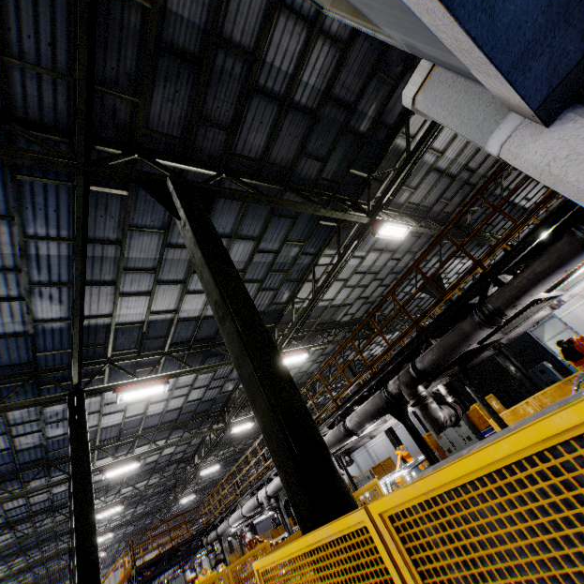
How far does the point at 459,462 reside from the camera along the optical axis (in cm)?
139

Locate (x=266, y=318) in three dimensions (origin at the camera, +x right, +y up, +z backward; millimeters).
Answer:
(-1128, -1169, -13410)

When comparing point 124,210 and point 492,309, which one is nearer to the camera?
point 492,309

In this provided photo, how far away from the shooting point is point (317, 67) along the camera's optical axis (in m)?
6.54

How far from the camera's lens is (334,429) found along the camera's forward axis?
911 cm

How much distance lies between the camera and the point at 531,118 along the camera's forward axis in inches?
100

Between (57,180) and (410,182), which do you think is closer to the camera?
(57,180)

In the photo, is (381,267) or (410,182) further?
(381,267)

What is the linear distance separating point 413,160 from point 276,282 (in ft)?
20.4

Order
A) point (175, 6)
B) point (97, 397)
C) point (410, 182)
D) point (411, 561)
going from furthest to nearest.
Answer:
point (97, 397), point (410, 182), point (175, 6), point (411, 561)

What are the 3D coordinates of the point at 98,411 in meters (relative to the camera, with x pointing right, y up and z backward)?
(-8.10, -5.03, -12.65)

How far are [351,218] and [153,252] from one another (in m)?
5.77

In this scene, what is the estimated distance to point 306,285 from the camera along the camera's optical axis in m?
12.9

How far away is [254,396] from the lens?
3.38m

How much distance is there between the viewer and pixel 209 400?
17.1m

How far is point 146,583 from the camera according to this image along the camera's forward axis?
1622 cm

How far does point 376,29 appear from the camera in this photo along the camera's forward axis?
133 inches

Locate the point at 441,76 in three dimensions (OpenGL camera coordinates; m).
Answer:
(1.61, 2.32, -3.21)

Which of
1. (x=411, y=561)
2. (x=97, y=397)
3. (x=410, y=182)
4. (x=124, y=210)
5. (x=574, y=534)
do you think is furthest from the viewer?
(x=97, y=397)

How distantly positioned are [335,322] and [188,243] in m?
13.4

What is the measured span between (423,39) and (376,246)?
11.1 m

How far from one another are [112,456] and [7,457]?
405 cm

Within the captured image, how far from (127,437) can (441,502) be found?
59.5 feet
